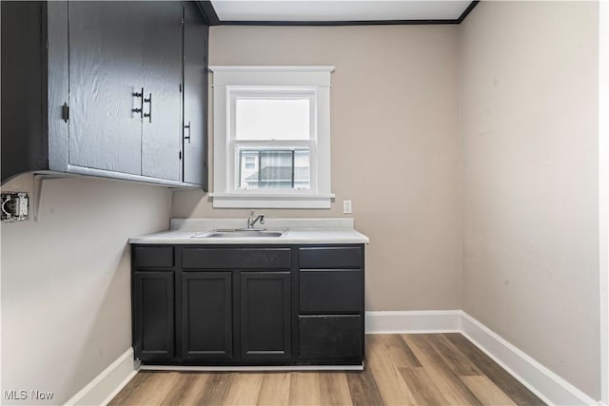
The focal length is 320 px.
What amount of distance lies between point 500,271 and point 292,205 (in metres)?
1.67

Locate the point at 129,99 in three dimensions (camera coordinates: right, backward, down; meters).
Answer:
(-0.82, -1.51, -0.49)

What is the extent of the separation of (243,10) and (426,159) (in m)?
2.00

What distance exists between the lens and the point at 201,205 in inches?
112

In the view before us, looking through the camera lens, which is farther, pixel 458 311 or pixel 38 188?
pixel 458 311

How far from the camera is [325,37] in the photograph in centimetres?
284

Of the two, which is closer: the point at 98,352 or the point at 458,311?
the point at 98,352

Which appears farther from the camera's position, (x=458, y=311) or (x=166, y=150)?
(x=458, y=311)

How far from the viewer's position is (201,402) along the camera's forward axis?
1.84 meters

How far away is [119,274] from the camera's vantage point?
6.68 ft

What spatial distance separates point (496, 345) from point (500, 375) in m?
0.24

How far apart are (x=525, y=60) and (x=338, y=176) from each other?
5.00ft

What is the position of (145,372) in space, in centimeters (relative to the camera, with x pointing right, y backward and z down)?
(-109, -219, 115)

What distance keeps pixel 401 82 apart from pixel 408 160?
2.28ft

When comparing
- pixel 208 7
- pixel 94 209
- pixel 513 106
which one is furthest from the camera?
pixel 208 7

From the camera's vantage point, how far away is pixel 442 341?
103 inches

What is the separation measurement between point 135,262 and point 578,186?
2624 millimetres

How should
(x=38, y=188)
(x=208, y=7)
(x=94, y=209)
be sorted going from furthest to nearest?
(x=208, y=7)
(x=94, y=209)
(x=38, y=188)

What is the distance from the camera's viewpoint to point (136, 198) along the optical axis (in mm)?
2268

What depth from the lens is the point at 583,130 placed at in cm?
160

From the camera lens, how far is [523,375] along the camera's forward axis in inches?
78.5

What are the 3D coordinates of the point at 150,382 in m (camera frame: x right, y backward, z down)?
(-0.99, -2.06, 1.15)

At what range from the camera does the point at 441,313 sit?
2816mm
